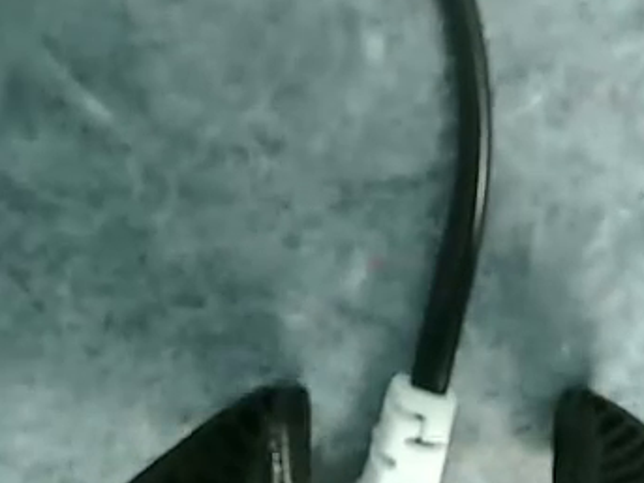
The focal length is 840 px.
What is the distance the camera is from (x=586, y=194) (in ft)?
0.339

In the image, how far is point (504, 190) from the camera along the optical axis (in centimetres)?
10.4

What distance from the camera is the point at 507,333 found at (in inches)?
4.39

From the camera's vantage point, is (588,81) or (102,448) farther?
(102,448)

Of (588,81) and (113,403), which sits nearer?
(588,81)

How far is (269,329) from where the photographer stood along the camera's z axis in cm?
11.3

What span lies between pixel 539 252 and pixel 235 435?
0.045m

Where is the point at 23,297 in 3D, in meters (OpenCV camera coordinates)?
(-0.038, 0.007, 0.113)

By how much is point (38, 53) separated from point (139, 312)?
3.5 cm

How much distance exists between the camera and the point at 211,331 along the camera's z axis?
114mm

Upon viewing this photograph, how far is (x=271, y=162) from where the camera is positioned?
0.104 metres

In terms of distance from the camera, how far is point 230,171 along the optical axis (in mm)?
105

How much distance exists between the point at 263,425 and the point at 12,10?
0.187ft

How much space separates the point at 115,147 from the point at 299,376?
0.039 m

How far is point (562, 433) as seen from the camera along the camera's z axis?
0.363ft

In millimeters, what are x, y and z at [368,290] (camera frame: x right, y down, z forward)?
(6, 6, 110)

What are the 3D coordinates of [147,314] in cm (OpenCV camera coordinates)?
(-2.3, 1.0, 11.3)

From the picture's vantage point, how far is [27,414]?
0.396ft

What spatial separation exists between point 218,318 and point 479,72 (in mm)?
46

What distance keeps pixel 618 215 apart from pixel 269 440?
2.05 inches
